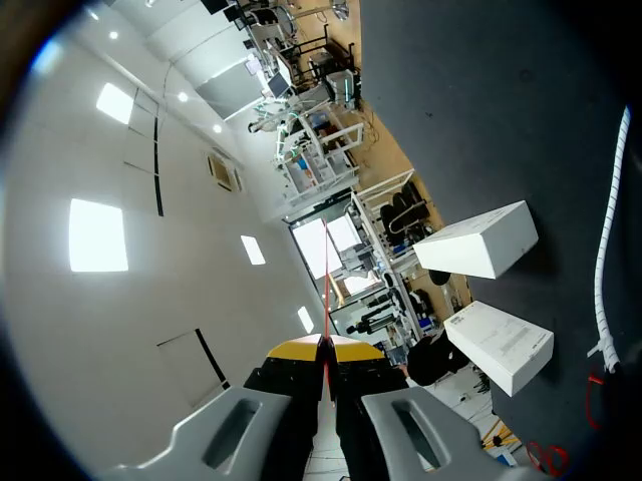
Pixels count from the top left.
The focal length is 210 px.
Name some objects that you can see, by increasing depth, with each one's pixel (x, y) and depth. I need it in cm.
1. white box: [487, 245]; 19.3 cm
2. computer monitor: [277, 84]; 178.1 cm
3. white metal cart: [314, 167]; 453.1 cm

